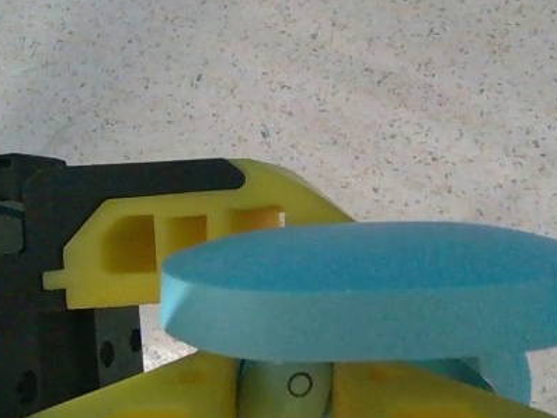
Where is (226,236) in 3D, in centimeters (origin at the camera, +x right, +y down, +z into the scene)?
(-1.0, 0.5, 10.5)

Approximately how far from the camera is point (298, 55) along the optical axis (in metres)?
0.363

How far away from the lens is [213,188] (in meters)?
0.104

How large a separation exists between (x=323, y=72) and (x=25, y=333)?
11.01 inches

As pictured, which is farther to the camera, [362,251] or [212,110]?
[212,110]

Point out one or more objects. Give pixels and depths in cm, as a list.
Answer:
- pale earbud (282, 397): 8.8 cm
- lid (379, 293): 6.5 cm

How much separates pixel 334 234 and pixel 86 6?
390 millimetres

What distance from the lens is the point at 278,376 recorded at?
0.087m

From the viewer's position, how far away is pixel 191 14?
15.16 inches

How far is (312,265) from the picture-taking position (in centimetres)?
7.5

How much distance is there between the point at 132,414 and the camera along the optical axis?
0.072 meters

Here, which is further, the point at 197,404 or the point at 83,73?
the point at 83,73

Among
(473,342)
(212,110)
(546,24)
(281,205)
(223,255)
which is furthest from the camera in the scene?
(212,110)

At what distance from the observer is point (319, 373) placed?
8.8 cm

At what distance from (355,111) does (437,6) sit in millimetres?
84

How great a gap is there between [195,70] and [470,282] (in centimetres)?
34.5

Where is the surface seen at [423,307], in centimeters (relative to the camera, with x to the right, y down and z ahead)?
(1.6, 1.1, 6.4)

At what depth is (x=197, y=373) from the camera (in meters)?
0.081
